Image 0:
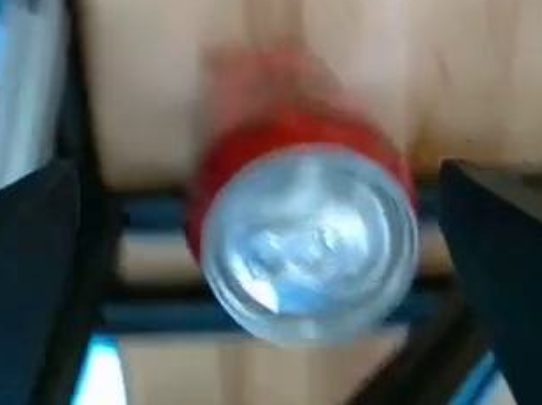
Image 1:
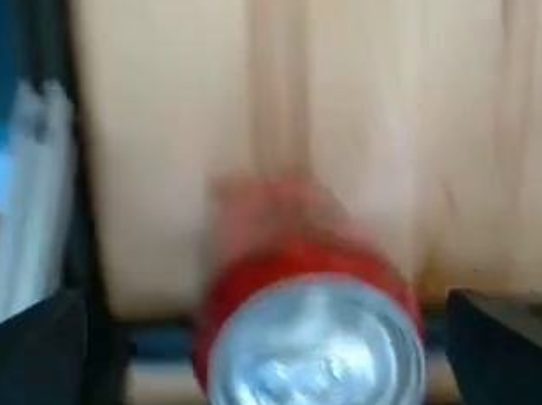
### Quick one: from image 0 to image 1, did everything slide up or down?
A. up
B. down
B

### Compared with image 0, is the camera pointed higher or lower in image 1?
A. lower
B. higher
B

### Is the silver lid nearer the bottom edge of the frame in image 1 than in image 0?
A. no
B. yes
B

